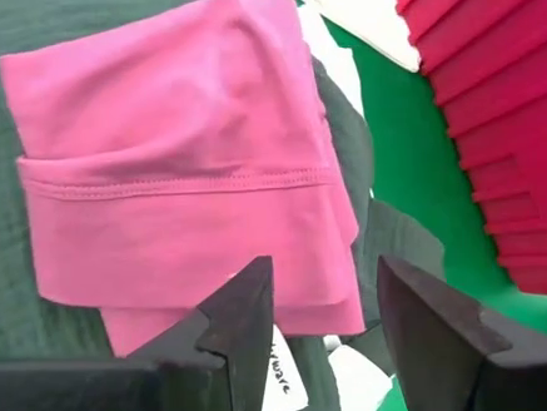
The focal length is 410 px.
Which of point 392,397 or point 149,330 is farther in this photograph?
point 392,397

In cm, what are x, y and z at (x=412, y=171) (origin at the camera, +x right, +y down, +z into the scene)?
(12.6, -3.1, 36.5)

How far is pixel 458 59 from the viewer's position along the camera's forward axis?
340 millimetres

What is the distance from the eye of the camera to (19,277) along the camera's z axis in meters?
0.149

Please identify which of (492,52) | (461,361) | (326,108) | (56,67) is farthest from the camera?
(492,52)

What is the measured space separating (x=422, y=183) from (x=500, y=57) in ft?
0.386

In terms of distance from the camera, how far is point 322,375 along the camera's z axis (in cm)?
19.6

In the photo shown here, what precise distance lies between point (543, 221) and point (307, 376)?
0.792 ft

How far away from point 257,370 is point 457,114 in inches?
13.49

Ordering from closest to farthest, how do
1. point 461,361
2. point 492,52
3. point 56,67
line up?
point 461,361 → point 56,67 → point 492,52

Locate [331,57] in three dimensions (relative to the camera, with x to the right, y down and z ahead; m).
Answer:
(0.033, -0.085, 0.234)

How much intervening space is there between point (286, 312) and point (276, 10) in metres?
0.112

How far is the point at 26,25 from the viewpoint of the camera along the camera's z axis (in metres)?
0.165

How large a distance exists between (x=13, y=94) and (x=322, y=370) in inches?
6.69

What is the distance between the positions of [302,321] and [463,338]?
0.344ft

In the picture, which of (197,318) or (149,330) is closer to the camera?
(197,318)

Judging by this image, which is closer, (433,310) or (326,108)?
(433,310)

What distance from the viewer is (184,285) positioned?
14.6 centimetres

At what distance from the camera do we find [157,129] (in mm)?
135

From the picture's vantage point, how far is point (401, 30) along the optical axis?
38.5 centimetres

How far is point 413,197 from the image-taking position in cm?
36.1

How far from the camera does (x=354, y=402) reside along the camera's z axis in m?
0.220

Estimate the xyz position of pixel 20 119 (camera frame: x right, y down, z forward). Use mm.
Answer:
(-79, -27, 129)
